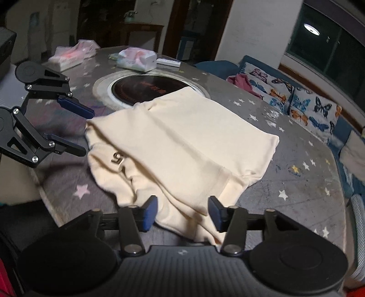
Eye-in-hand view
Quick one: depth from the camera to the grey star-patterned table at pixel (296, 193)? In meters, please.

0.265 m

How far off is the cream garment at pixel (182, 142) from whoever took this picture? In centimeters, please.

26.2 cm

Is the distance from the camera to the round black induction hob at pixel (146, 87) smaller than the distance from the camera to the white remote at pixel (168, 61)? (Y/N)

Y

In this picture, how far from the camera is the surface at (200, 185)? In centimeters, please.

20.3 cm

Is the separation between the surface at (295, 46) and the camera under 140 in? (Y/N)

Y

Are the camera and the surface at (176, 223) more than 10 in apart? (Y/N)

N

